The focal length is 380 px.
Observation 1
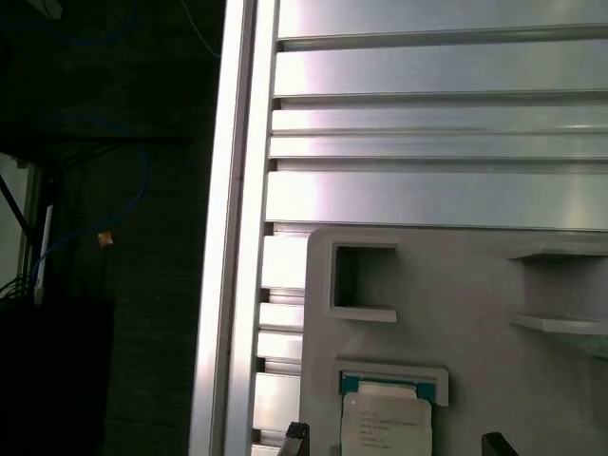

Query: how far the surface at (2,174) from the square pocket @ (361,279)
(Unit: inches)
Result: 46.9
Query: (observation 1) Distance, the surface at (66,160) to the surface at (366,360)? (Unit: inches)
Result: 48.1
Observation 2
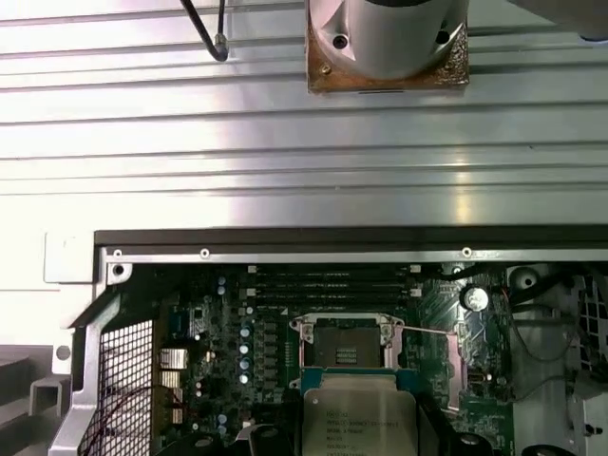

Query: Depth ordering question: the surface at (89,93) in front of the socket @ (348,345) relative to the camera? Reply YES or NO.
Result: NO
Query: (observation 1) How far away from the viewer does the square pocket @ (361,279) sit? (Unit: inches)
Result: 8.2
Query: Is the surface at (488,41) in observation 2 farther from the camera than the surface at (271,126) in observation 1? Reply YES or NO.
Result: YES
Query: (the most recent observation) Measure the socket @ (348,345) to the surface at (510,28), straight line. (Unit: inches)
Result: 13.6
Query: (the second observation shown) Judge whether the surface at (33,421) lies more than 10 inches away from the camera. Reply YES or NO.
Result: YES
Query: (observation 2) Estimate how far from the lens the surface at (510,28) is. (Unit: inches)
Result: 14.5
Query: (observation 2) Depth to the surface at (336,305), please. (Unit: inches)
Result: 13.3
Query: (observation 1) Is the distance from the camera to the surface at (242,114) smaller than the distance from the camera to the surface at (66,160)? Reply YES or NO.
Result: YES
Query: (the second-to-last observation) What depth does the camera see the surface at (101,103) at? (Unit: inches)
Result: 44.6
